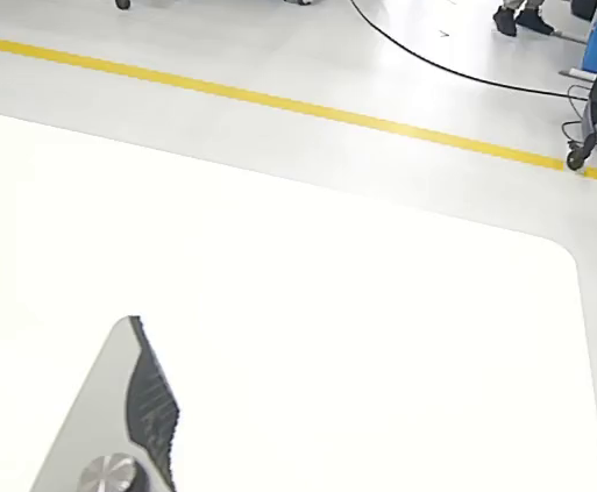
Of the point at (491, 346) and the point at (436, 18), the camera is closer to the point at (491, 346).
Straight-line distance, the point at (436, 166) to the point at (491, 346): 156 cm.
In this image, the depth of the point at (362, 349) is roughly 37 cm.
